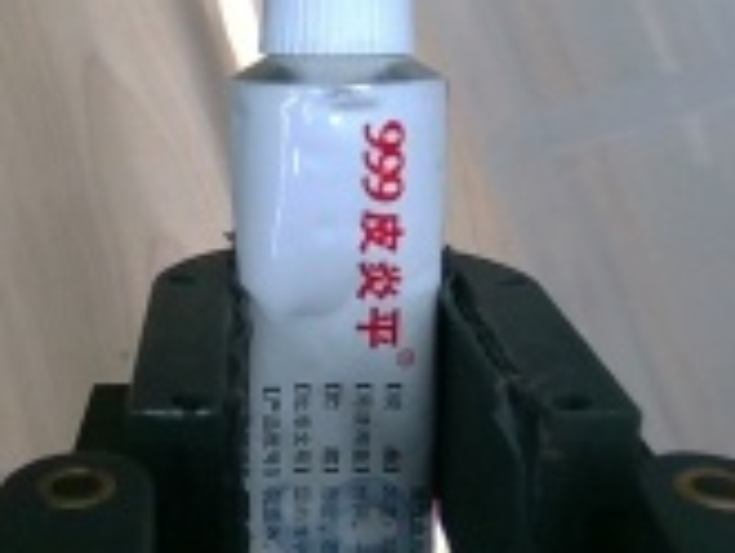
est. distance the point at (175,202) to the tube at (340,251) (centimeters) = 18.1
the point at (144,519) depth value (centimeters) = 6.7
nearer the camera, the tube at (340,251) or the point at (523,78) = tube at (340,251)
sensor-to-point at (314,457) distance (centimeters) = 9.5
